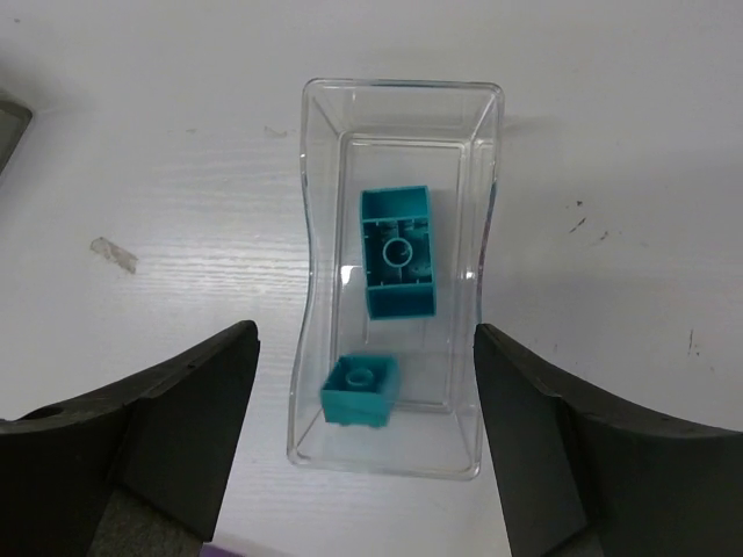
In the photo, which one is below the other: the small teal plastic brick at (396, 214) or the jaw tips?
the jaw tips
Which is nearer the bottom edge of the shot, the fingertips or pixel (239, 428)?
pixel (239, 428)
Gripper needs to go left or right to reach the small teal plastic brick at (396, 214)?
right
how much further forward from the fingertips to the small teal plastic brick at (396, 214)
72 mm
